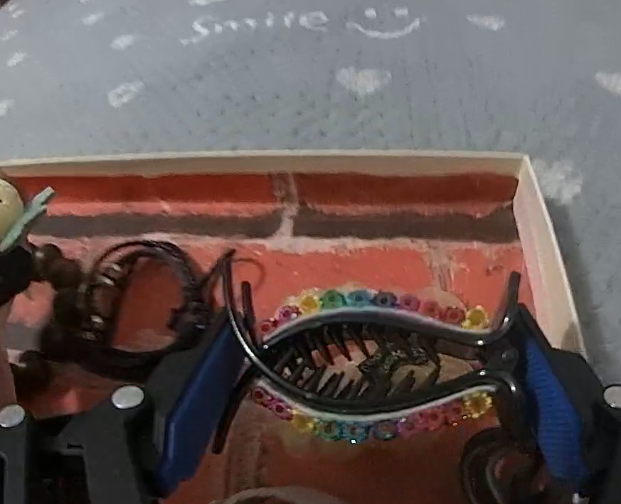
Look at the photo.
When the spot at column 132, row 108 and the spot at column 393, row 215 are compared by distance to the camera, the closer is the spot at column 393, row 215.
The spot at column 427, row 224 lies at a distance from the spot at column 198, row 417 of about 16 centimeters.
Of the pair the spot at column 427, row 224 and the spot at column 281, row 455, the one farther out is the spot at column 427, row 224.
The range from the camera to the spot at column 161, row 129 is 29 centimeters.
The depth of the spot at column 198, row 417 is 8 centimeters.
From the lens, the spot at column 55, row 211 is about 25 centimeters away.
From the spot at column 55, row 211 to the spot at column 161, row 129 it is 9 centimeters.
